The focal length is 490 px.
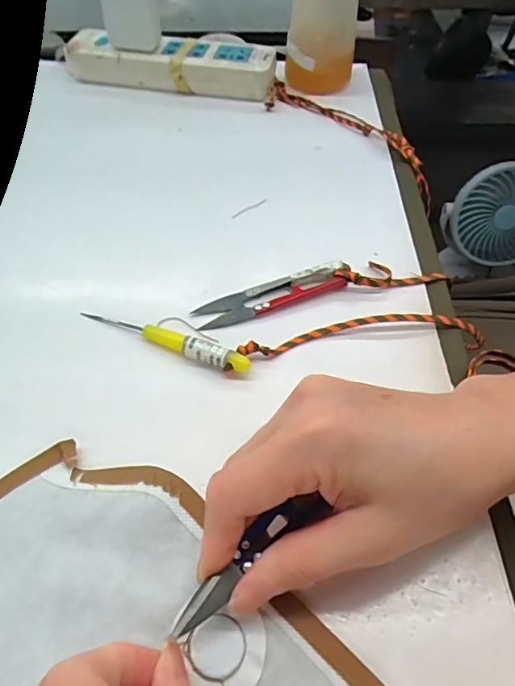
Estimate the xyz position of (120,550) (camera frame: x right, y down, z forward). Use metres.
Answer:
(-0.058, 0.088, 0.207)

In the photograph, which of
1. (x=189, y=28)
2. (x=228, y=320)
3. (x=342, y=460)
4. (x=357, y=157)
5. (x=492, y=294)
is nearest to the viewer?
(x=342, y=460)

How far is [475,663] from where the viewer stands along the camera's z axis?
0.186m

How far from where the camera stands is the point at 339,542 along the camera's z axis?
0.574 feet

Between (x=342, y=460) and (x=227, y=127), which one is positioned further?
(x=227, y=127)

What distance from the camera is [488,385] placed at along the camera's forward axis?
209 mm

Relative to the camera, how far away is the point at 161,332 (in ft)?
0.911

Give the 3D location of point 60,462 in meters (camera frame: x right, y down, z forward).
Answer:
(-0.094, 0.057, 0.231)

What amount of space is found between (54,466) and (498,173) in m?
0.846

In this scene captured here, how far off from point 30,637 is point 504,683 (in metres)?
0.180

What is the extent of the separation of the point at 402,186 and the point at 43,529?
33.1 cm

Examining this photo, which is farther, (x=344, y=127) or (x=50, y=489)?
(x=344, y=127)

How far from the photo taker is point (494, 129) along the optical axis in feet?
4.425

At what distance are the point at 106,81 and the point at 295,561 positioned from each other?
47.0 cm

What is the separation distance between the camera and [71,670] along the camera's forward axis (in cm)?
14.0

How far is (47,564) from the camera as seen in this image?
0.203 meters

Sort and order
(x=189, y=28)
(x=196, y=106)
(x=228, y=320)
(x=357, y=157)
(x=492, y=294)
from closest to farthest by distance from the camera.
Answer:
(x=228, y=320) → (x=357, y=157) → (x=196, y=106) → (x=189, y=28) → (x=492, y=294)

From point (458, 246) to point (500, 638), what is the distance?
819 millimetres

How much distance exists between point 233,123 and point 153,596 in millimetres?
380

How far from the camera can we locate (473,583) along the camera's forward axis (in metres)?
0.202

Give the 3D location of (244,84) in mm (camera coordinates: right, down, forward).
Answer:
(-12, -237, 446)

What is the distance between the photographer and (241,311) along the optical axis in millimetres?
295

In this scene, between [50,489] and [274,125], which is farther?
[274,125]
